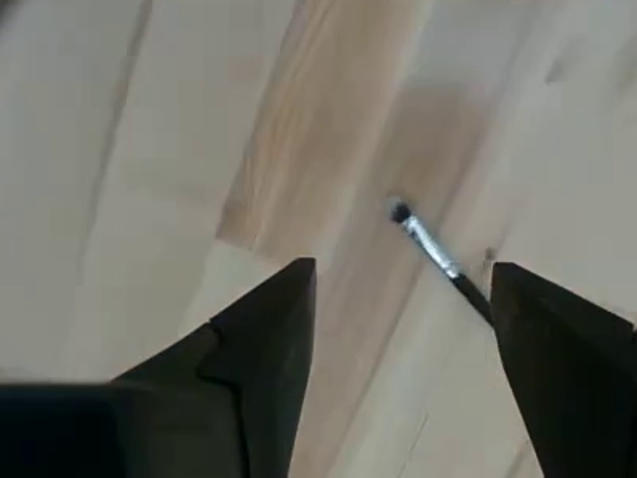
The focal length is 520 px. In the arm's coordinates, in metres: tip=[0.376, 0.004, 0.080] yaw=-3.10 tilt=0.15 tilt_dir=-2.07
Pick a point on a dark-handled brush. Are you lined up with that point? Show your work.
Dark-handled brush: pixel (400, 215)
Where the gripper would land: (368, 186)
Gap right in the picture ≈ 0.013 m
Gap up in the picture ≈ -0.012 m
Picture right, in the arm's axes = (cos(yaw), sin(yaw)) = (cos(-3.10), sin(-3.10)) = (-0.999, -0.042)
Picture up, in the arm's axes = (-sin(yaw), cos(yaw)) = (0.042, -0.999)
Move = gap right * picture right + gap up * picture up = 0.013 * (-0.999, -0.042) + (-0.012) * (0.042, -0.999) = (-0.013, 0.011) m
Target = tip + move = (0.376, 0.004) + (-0.013, 0.011) = (0.363, 0.015) m
Length of the move = sqrt((-0.013)^2 + 0.011^2) = 0.017 m
Lined up (within 0.02 m)? 0.017 < 0.02, so yes
